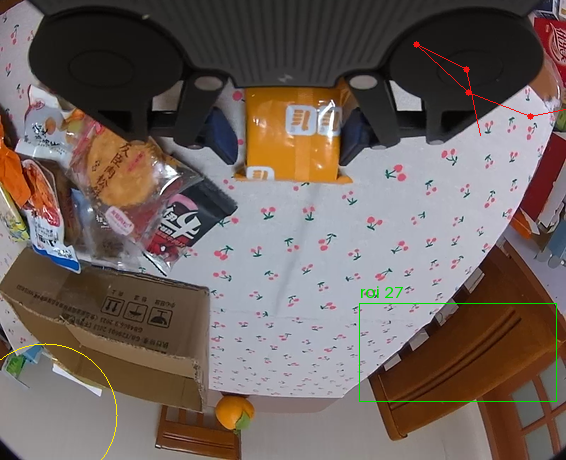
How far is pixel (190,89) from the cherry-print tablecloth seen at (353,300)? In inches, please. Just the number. 10
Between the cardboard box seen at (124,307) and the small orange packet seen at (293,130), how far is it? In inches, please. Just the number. 8
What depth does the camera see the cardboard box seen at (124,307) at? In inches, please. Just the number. 8
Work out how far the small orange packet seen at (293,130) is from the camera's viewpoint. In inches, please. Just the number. 5
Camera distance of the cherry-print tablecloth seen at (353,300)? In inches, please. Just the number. 10
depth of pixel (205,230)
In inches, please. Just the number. 7
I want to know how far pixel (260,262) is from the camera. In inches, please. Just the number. 9
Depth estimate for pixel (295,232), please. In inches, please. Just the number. 8
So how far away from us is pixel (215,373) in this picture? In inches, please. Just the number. 14
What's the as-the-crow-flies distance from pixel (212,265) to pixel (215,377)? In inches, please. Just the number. 11
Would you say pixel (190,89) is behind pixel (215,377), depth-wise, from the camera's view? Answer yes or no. no
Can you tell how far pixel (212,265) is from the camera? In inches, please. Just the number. 9
